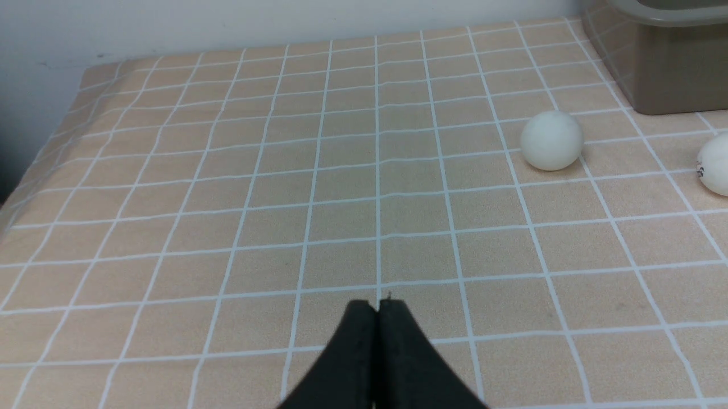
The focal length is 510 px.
### 20 inches — is the surface at x=484, y=321 closer than that to the camera?
[A] No
[B] Yes
B

### Depth estimate for the surface at x=663, y=135, please.
[A] 7.8 inches
[B] 14.3 inches
[C] 47.7 inches
[D] 26.1 inches
B

### Could you estimate how far the surface at x=567, y=193 is from the camera?
[A] 7.2 inches
[B] 4.0 inches
[C] 23.6 inches
[D] 13.0 inches
D

### If you stretched a string from the surface at x=567, y=193 straight to the surface at x=663, y=135, how long would it be?
[A] 3.7 inches
[B] 1.8 inches
A

### Where along the depth axis is the surface at x=255, y=259, counting from the camera?
[A] 27.2 inches
[B] 18.7 inches
[C] 12.8 inches
[D] 39.7 inches
C

### Estimate depth: the surface at x=184, y=251.
[A] 13.3 inches
[B] 6.3 inches
A

### Determine whether the surface at x=278, y=196 is located at a distance greater than 9 inches from the camera.
[A] No
[B] Yes
B

### What is the depth value of the surface at x=586, y=162?
[A] 8.0 inches
[B] 4.6 inches
[C] 2.7 inches
[D] 13.9 inches
D

